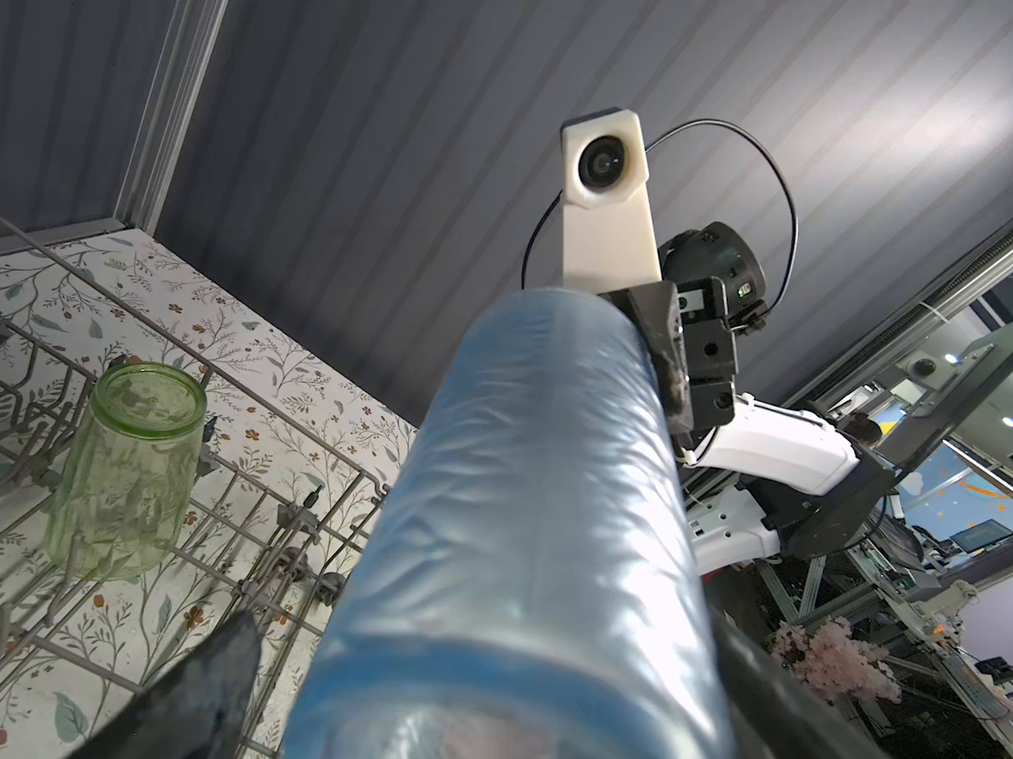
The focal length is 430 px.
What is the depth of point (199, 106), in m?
0.61
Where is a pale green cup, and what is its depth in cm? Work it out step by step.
Location: (134, 468)
Opposite edges: (93, 580), (165, 364)
Apparent size = sqrt((165 - 93)^2 + (580 - 364)^2) = 228 px
True size: about 15.2 cm
Distance = focal length * true size / apparent size = 430 * 15.2 / 228 = 28.7 cm
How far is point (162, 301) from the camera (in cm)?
58.2
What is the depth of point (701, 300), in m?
0.21
